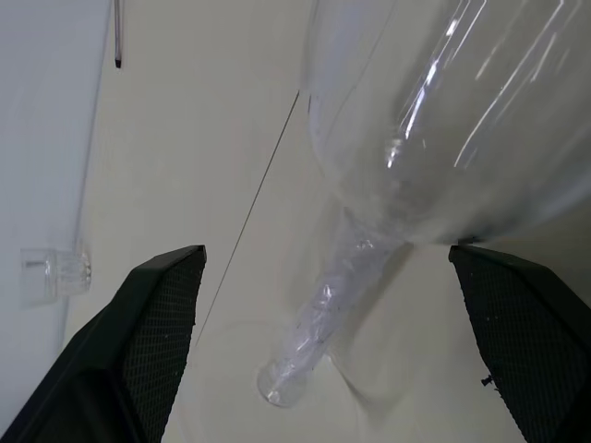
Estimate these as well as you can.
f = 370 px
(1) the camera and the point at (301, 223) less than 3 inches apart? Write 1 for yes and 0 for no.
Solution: 0
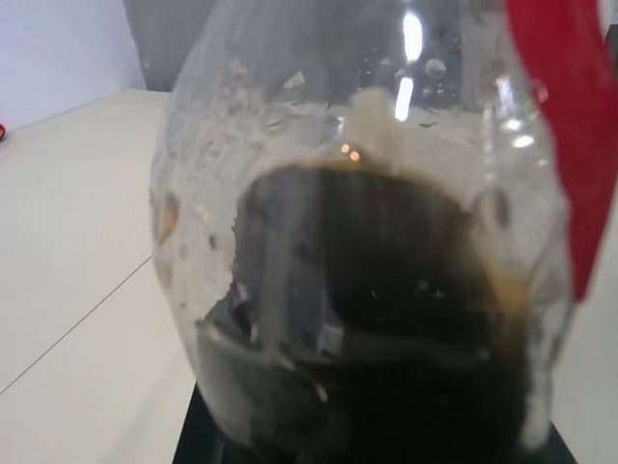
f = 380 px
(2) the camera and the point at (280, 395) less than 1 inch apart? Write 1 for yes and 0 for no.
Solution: 0
